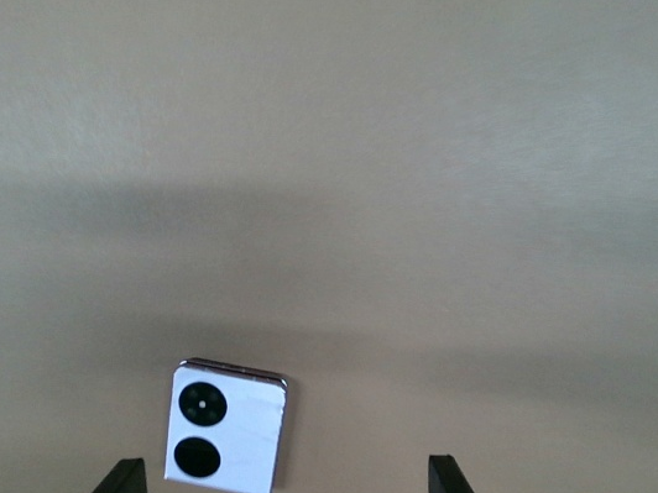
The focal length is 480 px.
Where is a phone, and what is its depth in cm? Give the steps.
Position in the image: (229, 428)
Opposite edges: (213, 488), (234, 366)
Size in pixels = sqrt((234 - 213)^2 + (488 - 366)^2) = 124 px
Physical size: about 8.5 cm
Distance = focal length * physical size / size in pixels = 480 * 8.5 / 124 = 32.9 cm
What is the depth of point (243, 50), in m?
0.269
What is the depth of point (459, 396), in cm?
30.3
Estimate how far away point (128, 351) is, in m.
0.319
